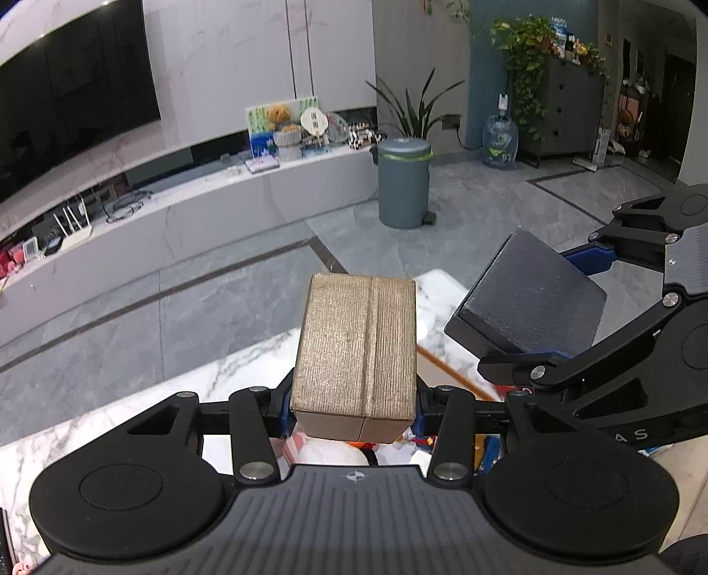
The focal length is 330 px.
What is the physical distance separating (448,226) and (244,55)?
1.195m

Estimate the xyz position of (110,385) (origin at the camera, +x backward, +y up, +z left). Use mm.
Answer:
(-835, -310, 797)

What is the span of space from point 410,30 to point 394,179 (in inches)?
34.65

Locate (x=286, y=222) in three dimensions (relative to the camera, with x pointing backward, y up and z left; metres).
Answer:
(-1.472, 0.320, 0.306)

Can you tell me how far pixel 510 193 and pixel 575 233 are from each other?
45.5cm

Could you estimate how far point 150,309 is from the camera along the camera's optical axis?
1.106 m

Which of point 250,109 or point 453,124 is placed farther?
point 453,124

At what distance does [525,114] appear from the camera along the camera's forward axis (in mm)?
1704

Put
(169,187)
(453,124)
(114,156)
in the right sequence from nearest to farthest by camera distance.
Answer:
(114,156), (169,187), (453,124)

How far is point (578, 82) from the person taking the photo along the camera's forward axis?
1.590 meters

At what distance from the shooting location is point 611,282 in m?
1.042

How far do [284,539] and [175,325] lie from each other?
3.835 feet

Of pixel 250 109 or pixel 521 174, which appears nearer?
pixel 250 109

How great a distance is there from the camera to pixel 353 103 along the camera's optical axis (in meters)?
1.474

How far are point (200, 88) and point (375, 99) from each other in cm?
88.1

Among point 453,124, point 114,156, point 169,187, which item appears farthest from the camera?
point 453,124

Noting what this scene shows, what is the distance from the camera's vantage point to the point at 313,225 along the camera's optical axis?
144.4cm

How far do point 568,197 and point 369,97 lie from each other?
4.166ft

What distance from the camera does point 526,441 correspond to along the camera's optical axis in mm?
65

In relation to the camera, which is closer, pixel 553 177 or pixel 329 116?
pixel 329 116

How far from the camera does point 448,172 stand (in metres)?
1.837

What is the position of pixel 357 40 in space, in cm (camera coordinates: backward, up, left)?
(-126.3, 122.3, -2.1)

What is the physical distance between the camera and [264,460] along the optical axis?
2.52 inches
